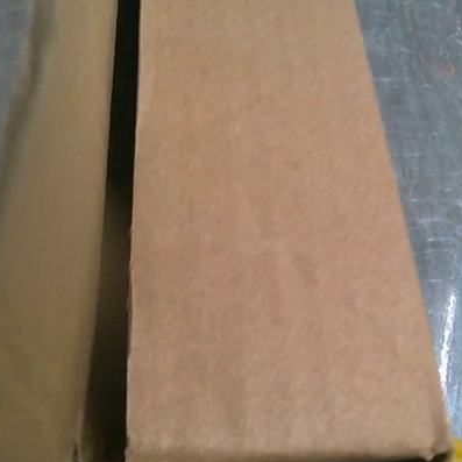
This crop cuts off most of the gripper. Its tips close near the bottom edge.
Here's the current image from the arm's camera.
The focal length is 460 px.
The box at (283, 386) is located 3.1 cm from the end effector's fingertips.
